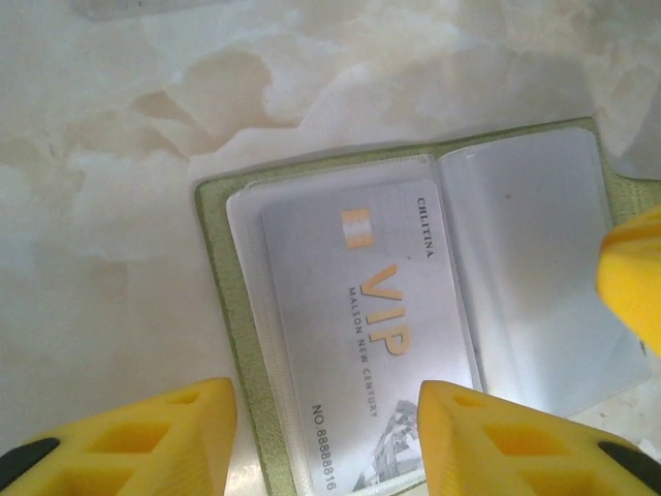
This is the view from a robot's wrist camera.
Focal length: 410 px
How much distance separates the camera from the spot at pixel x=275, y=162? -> About 123 mm from the camera.
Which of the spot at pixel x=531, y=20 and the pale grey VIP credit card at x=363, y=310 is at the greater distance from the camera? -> It would be the spot at pixel x=531, y=20.
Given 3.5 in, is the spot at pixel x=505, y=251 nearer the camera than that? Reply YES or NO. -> NO
